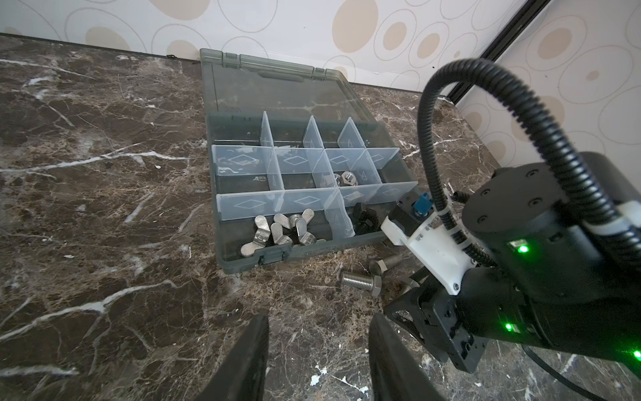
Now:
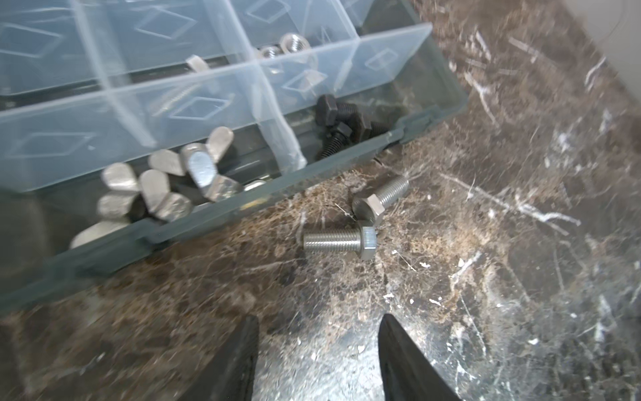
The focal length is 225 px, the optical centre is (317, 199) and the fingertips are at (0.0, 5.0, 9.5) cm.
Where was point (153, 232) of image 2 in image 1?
[287, 250]
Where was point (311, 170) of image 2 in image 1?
[349, 240]
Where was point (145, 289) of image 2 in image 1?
[260, 281]
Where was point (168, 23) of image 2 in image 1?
[297, 160]
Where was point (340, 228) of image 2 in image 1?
[361, 275]
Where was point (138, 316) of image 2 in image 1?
[255, 294]
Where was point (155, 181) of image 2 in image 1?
[277, 228]
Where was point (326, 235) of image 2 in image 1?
[354, 276]
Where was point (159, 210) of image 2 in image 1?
[279, 243]
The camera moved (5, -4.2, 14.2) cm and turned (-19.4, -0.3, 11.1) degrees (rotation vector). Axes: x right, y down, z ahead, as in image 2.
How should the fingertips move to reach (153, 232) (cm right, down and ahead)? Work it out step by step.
Match in image 1: (287, 250)
Lens distortion: small
Without the rotation = (287, 250) rotated by (19.4, 0.3, -11.1) degrees = (292, 178)
Shift in x = 292 − 153 = 139 px
Pixels from centre = 292 − 317 = -25 px
Depth = (focal length × move right − pixels from centre × move ahead) / shift = (225 × 5 − (-25) × 14.2) / 139 = (1125 − (-355)) / 139 = 1480 / 139 = 10.6 cm
Right of the camera ≈ -7.8 cm
Down from the camera ≈ 1.4 cm
From the fingertips = (right, down, depth) − fingertips = (-7.8, 1.4, 10.6) − (0.0, 5.0, 9.5) = (-7.8, -3.6, 1.1) cm
Between the fingers? no
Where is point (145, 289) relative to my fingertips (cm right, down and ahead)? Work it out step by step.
Match in image 1: (260, 281)
Lens distortion: small
Without the rotation = (260, 281) rotated by (19.4, 0.3, -11.1) degrees = (274, 210)
Shift in x = 274 − 145 = 129 px
Pixels from centre = 274 − 317 = -43 px
Depth = (focal length × move right − pixels from centre × move ahead) / shift = (225 × 5 − (-43) × 14.2) / 129 = (1125 − (-610.6)) / 129 = 1735.6 / 129 = 13.5 cm
Right of the camera ≈ -10.4 cm
Down from the camera ≈ 5.0 cm
From the fingertips = (right, down, depth) − fingertips = (-10.4, 5.0, 13.5) − (0.0, 5.0, 9.5) = (-10.4, 0.0, 4.0) cm
Between the fingers? no
